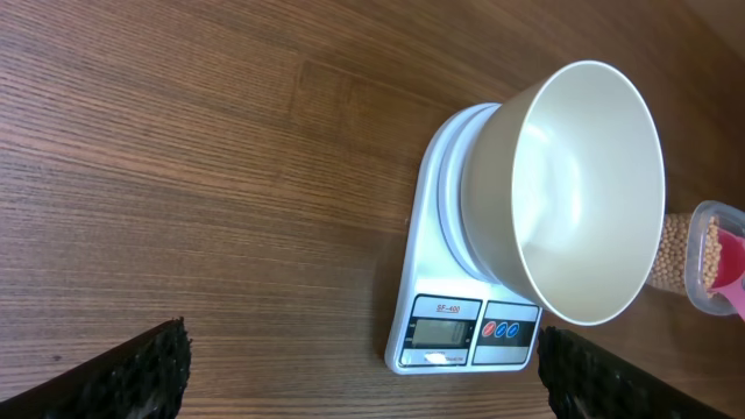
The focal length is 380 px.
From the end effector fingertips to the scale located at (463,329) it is 8.8 in.
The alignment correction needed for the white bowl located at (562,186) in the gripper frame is 6.3 in right and 1.9 in down.
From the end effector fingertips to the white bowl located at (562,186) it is 11.0 in.
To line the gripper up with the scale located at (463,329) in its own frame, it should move 2.8 in right and 5.6 in down.
